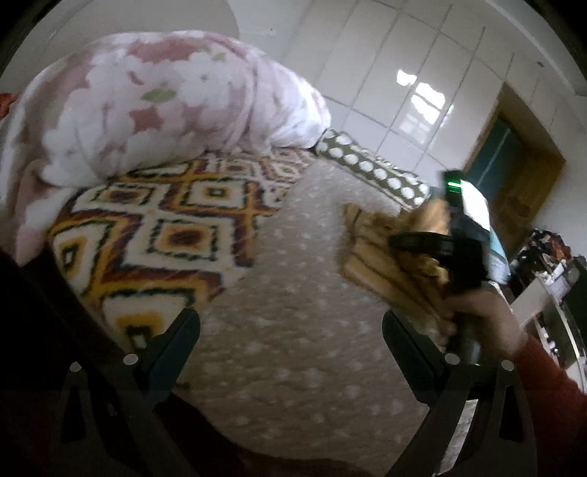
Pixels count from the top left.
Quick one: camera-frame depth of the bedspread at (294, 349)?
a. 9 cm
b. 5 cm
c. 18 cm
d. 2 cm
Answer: c.
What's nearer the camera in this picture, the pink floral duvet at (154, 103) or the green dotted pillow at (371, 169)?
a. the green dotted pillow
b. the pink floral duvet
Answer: b.
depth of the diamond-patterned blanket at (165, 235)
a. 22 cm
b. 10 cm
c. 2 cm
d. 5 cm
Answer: a.
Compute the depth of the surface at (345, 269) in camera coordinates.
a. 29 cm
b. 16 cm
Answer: a.
